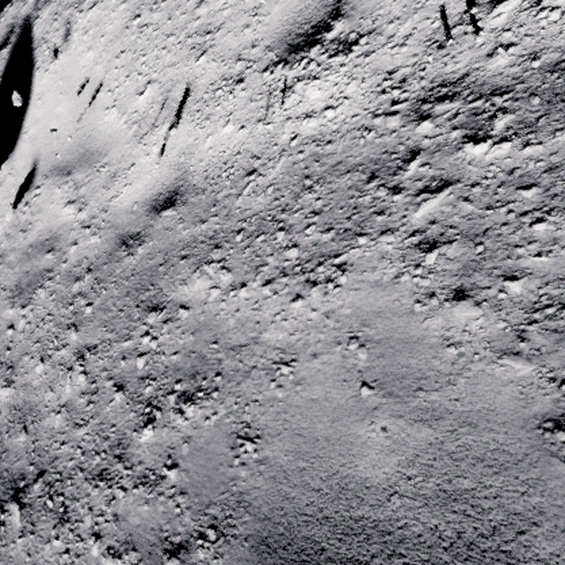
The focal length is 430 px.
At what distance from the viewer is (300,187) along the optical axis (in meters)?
2.41

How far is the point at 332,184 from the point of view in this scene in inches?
90.8

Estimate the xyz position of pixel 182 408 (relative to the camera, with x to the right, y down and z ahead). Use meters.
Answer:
(-0.52, 0.64, 2.14)

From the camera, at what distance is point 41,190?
388 centimetres

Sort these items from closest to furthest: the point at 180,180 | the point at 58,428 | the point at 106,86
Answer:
the point at 58,428 < the point at 180,180 < the point at 106,86

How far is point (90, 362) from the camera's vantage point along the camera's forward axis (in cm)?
265

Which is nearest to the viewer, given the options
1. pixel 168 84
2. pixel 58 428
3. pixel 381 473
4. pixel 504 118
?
pixel 381 473

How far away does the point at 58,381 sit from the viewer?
2719 mm

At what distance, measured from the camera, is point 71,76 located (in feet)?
13.6

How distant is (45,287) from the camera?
3302 millimetres

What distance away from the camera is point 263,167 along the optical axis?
104 inches

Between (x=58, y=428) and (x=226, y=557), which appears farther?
(x=58, y=428)

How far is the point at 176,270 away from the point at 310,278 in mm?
936

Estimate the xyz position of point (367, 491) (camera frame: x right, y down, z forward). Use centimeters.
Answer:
(31, 77, 157)

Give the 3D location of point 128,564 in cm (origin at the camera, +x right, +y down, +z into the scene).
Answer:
(-72, 131, 190)

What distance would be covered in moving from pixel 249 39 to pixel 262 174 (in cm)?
106

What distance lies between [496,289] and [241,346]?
1.13 meters

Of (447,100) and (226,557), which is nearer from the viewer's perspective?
(226,557)

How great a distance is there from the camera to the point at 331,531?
61.7 inches

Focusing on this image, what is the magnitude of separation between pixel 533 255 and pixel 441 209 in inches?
16.5

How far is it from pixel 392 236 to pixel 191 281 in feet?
3.81

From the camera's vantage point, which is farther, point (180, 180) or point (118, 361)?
point (180, 180)

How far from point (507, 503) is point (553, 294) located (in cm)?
72
